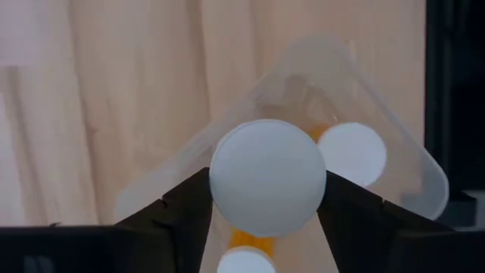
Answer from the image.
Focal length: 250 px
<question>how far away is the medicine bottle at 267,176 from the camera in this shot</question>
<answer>Maybe 9.3cm.</answer>
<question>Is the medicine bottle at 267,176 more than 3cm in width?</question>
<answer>yes</answer>
